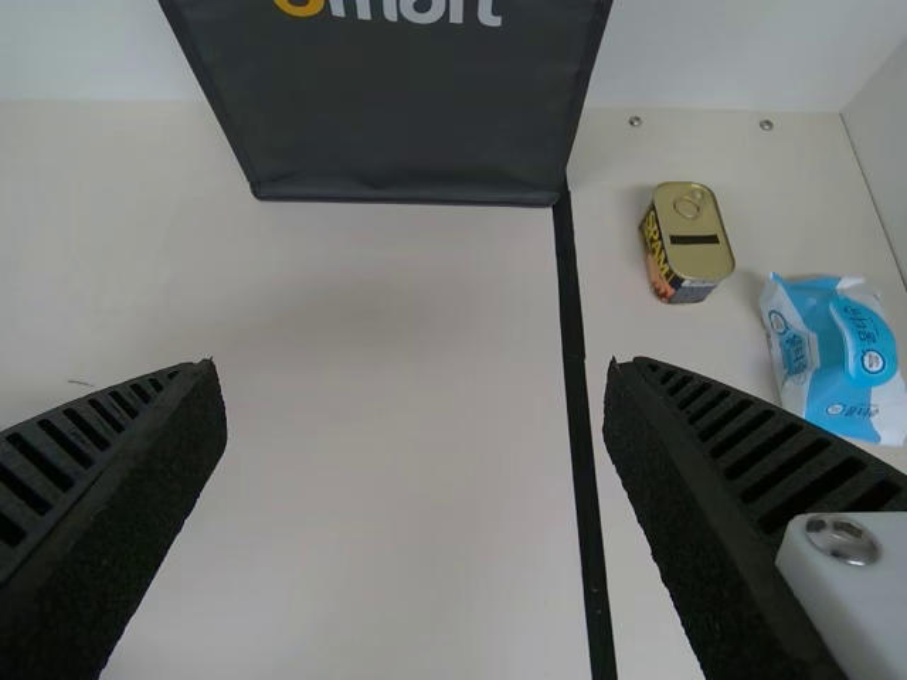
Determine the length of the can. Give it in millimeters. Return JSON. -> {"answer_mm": 108}
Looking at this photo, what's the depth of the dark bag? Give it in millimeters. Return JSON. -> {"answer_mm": 438}
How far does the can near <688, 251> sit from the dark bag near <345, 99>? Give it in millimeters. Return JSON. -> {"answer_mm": 306}
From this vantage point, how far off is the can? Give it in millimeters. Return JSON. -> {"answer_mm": 465}
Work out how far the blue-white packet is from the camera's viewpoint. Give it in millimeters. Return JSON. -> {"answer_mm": 415}
